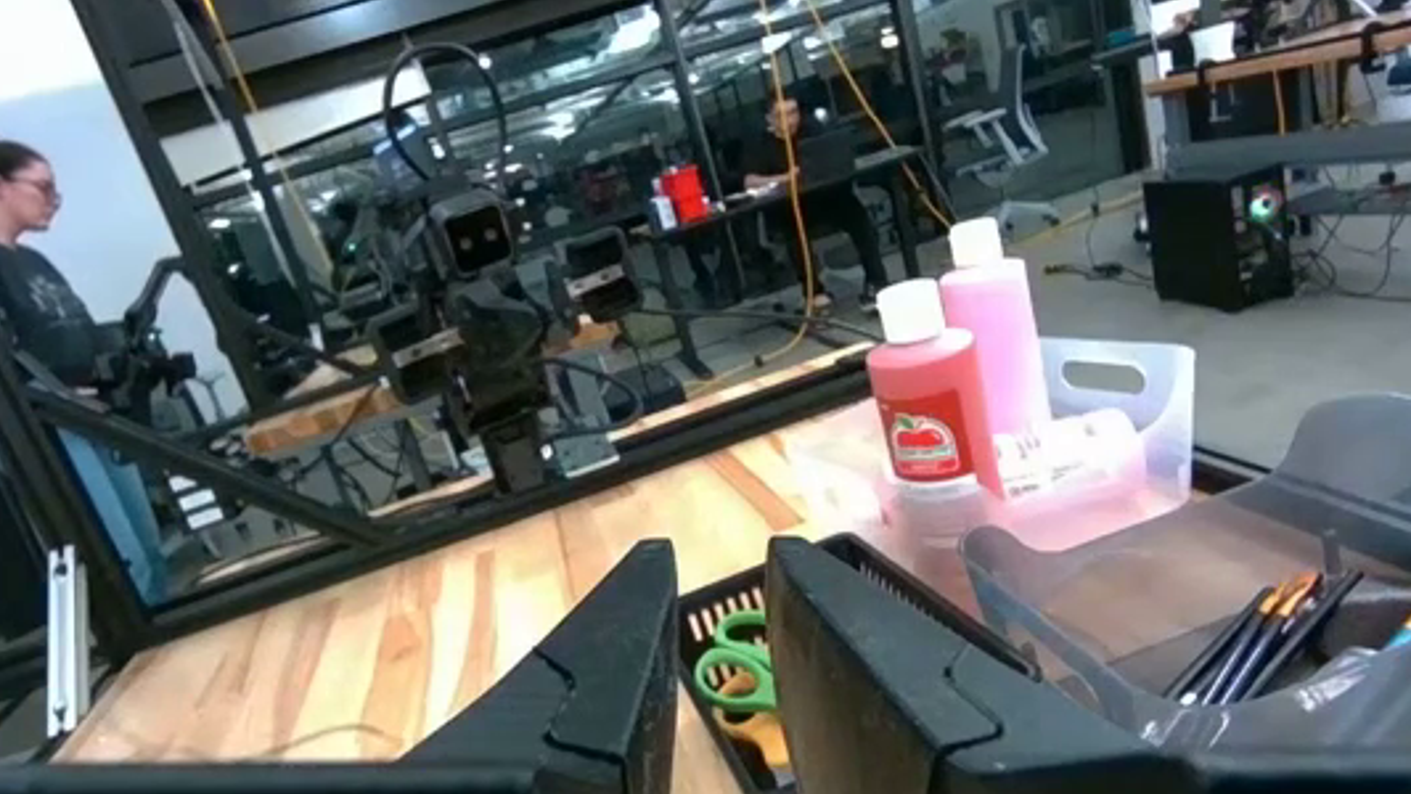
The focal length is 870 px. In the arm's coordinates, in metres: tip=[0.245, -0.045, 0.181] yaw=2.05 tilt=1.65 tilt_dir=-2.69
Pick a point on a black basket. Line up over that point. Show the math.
Black basket: at (739, 591)
Spot straight below the gripper: below the image
Offset right in the image ~ -0.014 m
Offset up in the image ~ 0.288 m
Image right, in the arm's axes = (cos(yaw), sin(yaw)) = (cos(2.05), sin(2.05)) = (-0.461, 0.887)
Image up, in the arm's axes = (-sin(yaw), cos(yaw)) = (-0.887, -0.461)
Move = offset right * image right + offset up * image up = -0.014 * (-0.461, 0.887) + 0.288 * (-0.887, -0.461) = (-0.249, -0.145) m
Goal = tip + move = (0.245, -0.045) + (-0.249, -0.145) = (-0.004, -0.190) m
Length of the move = sqrt((-0.249)**2 + (-0.145)**2) = 0.288 m
Lined up before moving (within 0.02 m)? 0.288 >= 0.02, so no
